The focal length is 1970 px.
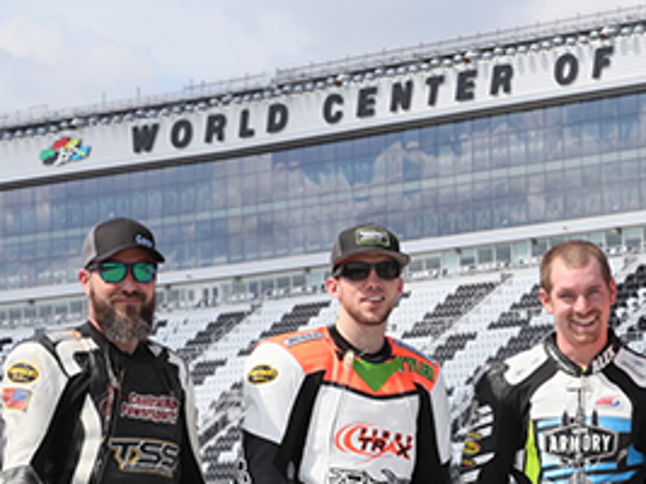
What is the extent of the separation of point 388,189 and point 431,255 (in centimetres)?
267

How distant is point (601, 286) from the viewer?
8.47 meters

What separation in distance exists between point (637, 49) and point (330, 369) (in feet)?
157

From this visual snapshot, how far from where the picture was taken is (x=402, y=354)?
29.3 ft

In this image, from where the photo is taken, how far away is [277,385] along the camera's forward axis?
8737 millimetres

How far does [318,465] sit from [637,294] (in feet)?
145

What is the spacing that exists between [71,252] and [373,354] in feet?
194

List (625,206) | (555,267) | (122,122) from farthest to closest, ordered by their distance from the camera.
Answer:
1. (122,122)
2. (625,206)
3. (555,267)

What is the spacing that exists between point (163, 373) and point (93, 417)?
433 mm

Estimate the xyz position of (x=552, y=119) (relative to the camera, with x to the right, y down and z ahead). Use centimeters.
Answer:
(678, -361, 5786)

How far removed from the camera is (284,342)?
29.1ft

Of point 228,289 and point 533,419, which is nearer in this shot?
point 533,419

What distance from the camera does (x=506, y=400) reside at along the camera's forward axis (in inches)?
347

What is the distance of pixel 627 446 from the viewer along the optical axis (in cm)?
869

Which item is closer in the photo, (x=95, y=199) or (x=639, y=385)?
(x=639, y=385)

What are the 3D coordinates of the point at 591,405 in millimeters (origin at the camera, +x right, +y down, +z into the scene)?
(1193, 727, 8705)

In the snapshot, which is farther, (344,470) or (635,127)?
(635,127)

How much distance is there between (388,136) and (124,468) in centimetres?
5281

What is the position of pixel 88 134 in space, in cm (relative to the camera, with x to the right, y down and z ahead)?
(-788, -362, 6694)

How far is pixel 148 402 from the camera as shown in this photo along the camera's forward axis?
338 inches

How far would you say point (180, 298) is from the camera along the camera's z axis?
65.2 m

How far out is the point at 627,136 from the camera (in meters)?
56.3

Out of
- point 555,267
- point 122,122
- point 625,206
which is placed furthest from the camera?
point 122,122
